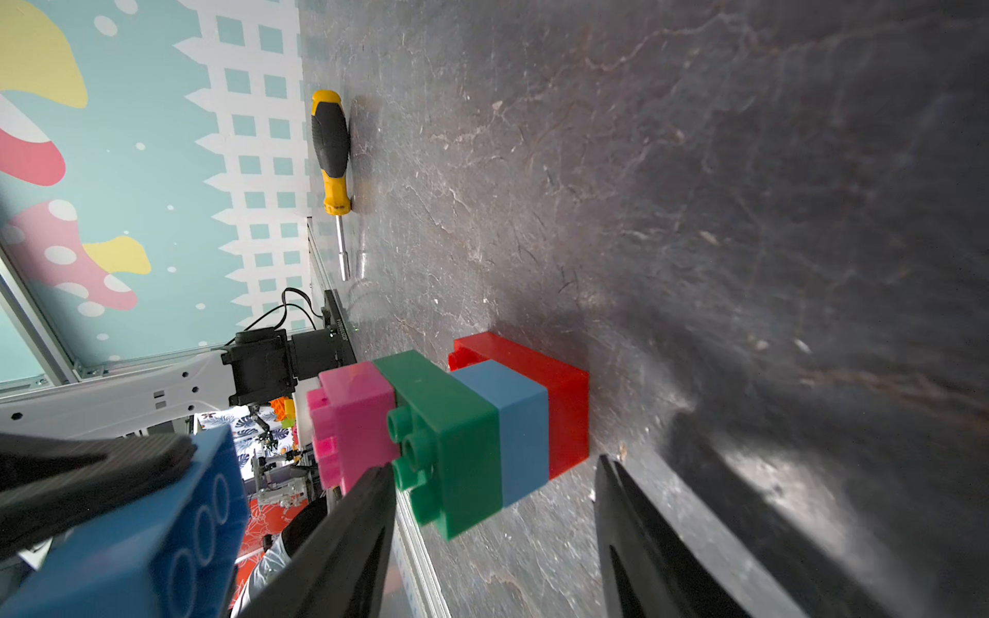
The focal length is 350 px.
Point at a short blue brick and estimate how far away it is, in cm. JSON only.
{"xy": [146, 563], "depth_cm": 6.2}
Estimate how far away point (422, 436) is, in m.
0.094
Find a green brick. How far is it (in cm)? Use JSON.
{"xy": [441, 421], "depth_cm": 9.5}
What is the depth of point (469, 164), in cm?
16.6
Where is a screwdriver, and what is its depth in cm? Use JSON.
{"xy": [331, 138], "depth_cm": 32.5}
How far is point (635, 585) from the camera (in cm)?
7.6
